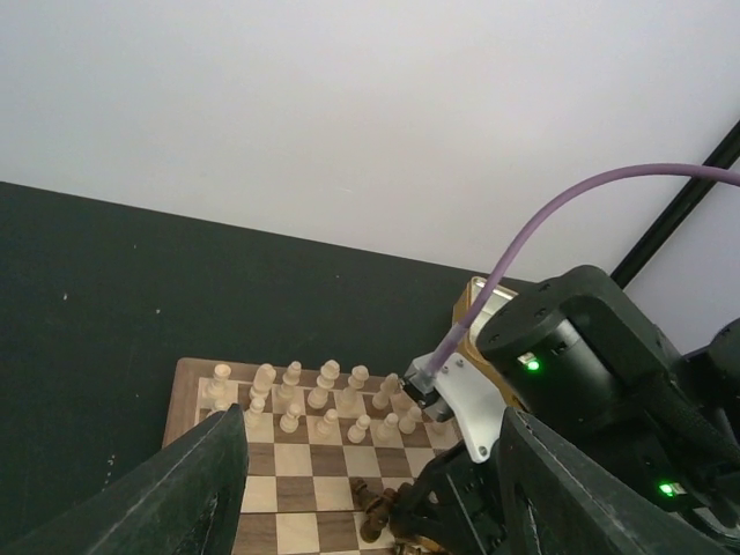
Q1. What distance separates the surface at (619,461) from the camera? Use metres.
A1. Roughly 0.212m.

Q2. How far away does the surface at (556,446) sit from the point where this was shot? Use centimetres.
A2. The surface at (556,446) sits about 7.4cm away.

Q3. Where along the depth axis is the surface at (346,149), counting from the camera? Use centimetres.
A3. 66.1cm from the camera.

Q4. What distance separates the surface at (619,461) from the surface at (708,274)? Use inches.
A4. The distance is about 30.7in.

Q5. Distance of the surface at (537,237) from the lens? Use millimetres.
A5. It's 860mm away.

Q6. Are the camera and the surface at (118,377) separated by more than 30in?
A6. No.

